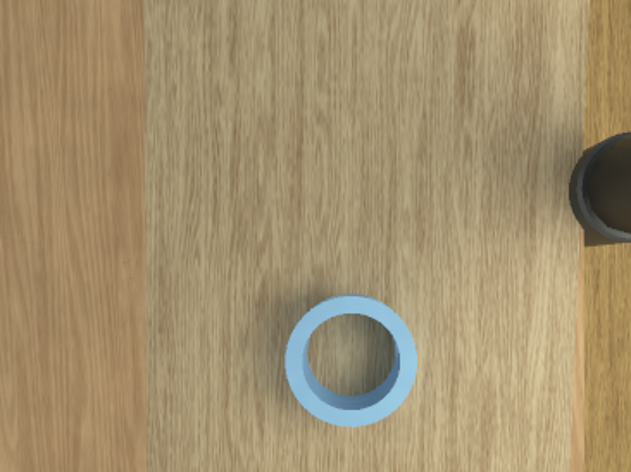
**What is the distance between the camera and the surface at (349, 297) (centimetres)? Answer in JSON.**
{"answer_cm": 40.8}

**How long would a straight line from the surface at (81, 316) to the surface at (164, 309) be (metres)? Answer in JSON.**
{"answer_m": 0.071}

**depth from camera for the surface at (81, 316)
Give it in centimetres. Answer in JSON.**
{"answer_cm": 47.1}

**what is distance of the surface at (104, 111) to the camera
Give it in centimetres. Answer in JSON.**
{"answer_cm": 48.0}

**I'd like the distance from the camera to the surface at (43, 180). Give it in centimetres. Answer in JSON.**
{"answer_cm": 48.0}

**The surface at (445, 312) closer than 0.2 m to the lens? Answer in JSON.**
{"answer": false}

